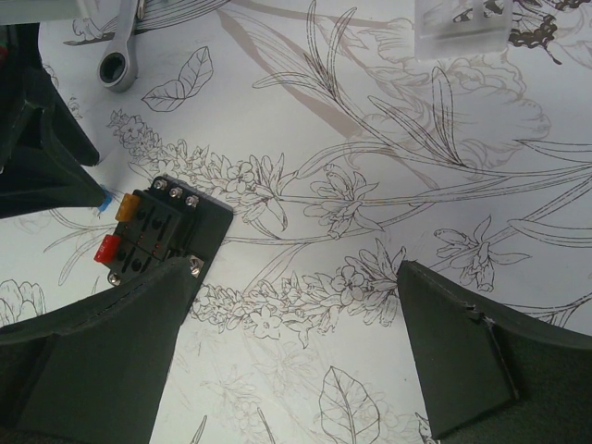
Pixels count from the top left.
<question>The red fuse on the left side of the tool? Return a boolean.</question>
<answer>True</answer>
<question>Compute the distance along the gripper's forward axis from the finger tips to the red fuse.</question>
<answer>6 centimetres.</answer>
